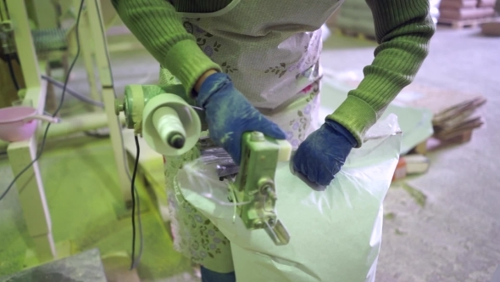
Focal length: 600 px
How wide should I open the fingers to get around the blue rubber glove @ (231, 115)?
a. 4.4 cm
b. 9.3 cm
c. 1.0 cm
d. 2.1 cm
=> b
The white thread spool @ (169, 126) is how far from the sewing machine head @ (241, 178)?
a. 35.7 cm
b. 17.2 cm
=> b
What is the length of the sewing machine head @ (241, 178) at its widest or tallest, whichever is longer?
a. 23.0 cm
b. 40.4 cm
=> b
